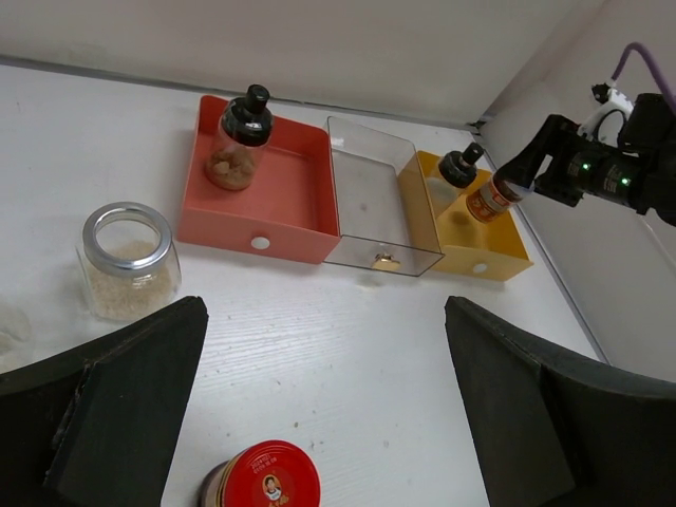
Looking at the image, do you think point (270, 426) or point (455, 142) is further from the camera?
point (455, 142)

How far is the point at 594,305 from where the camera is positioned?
77.4 cm

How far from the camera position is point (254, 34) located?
0.58 metres

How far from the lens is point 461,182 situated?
1.995ft

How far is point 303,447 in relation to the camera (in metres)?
0.42

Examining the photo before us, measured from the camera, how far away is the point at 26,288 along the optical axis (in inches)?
14.91

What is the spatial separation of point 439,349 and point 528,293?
251 millimetres

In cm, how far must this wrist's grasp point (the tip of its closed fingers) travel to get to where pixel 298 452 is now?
18.2

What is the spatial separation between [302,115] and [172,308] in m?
0.62

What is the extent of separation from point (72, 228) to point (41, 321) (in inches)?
4.09

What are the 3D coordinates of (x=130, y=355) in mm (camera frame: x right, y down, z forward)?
(-49, 22, 95)

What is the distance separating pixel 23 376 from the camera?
0.07 meters

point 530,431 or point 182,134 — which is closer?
point 530,431

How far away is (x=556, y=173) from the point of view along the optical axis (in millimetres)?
536

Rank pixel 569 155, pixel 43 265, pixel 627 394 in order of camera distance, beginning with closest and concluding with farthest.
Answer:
1. pixel 627 394
2. pixel 43 265
3. pixel 569 155

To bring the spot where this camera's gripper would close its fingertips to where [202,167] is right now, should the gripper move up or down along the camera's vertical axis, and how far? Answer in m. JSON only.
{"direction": "up", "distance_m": 0.136}

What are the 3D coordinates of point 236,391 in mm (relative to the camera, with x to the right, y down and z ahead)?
(-105, 133, 415)

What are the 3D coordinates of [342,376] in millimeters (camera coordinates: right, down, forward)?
(2, 134, 475)

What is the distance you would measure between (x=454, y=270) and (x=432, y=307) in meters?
0.09

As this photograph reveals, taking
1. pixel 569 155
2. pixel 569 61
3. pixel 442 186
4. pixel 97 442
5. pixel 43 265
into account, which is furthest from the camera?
pixel 569 61

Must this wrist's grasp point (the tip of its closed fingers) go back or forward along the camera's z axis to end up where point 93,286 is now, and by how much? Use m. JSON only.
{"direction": "forward", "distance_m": 0.197}

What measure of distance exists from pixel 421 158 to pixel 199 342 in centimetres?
61.2

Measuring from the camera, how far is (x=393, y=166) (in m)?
0.72

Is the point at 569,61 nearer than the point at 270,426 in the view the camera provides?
No

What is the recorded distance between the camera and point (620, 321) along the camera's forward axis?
0.74m

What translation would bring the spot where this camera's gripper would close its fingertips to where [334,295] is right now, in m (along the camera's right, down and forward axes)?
(-0.002, 0.029, 0.379)

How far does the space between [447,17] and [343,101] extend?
218 millimetres
